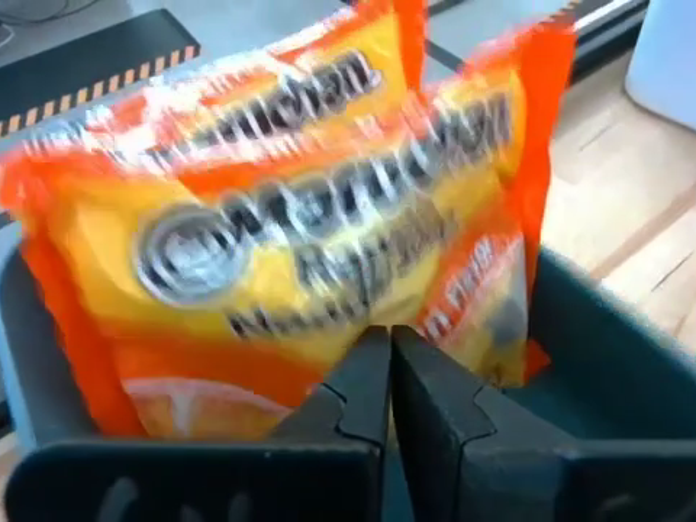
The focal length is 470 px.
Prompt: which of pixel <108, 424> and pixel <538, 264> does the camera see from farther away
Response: pixel <538, 264>

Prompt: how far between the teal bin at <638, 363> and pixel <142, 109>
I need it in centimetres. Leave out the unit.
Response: 15.2

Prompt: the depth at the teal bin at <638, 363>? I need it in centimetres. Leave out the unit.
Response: 13.4

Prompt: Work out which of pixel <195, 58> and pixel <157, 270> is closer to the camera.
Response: pixel <157, 270>

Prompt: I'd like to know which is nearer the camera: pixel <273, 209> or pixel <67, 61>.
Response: pixel <273, 209>

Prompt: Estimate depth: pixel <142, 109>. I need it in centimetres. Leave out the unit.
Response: 11.7

